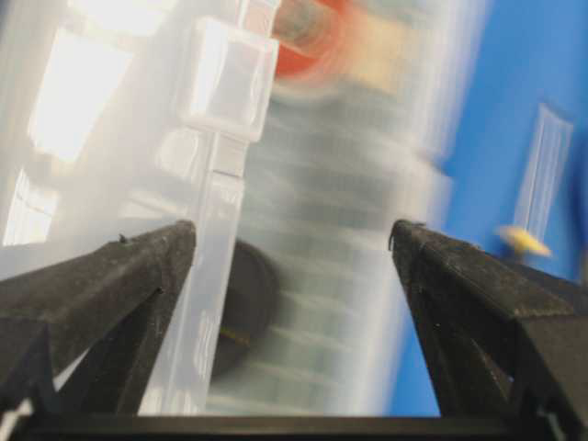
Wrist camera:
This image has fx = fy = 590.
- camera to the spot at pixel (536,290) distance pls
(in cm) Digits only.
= 10.4
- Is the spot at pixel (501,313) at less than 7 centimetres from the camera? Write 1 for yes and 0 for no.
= 0
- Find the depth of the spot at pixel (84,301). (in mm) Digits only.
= 104
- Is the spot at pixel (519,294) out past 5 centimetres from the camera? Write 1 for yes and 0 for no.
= 1
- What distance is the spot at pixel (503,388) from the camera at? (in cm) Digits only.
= 12.5
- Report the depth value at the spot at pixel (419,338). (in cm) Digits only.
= 14.3
